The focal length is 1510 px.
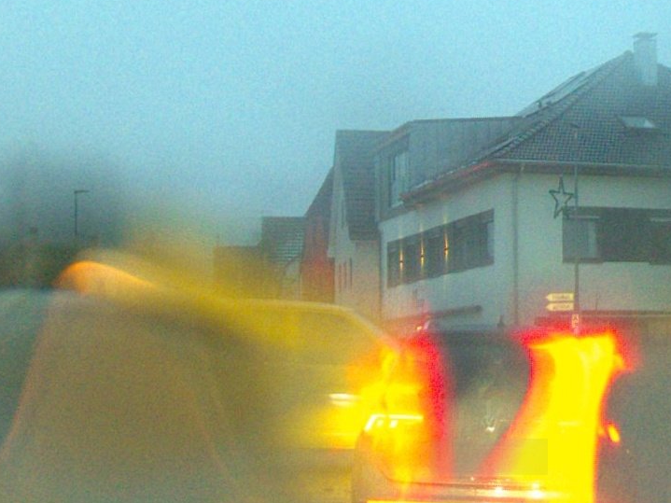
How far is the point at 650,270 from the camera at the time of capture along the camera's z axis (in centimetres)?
4865

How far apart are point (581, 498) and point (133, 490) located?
185 inches

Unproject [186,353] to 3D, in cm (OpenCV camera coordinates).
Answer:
(-174, 113, 1775)

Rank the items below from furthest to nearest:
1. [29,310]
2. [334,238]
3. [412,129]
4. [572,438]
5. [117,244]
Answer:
[334,238], [412,129], [117,244], [29,310], [572,438]

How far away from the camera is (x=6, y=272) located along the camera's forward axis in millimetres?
12323

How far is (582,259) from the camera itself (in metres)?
48.2

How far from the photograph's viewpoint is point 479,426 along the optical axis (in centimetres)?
885

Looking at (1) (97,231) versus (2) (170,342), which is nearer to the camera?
(1) (97,231)

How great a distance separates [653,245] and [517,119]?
11095 millimetres

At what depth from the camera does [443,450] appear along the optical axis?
8876 mm

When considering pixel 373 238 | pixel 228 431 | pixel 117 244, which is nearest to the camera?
pixel 117 244

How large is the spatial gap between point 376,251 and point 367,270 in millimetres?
919

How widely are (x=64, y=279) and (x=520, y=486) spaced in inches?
213

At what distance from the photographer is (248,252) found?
74590 mm

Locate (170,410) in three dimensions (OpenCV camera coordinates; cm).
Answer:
(-192, 177, 1768)

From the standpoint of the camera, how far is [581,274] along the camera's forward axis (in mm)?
48114

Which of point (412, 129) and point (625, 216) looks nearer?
point (625, 216)

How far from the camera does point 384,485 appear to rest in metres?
8.90

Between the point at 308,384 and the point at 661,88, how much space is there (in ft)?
131

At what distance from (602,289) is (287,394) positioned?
32.0 metres

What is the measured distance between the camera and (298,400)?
17.6m

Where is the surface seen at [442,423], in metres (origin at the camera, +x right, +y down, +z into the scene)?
(0.63, 0.97, 8.86)

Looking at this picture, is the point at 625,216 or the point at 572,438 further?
the point at 625,216
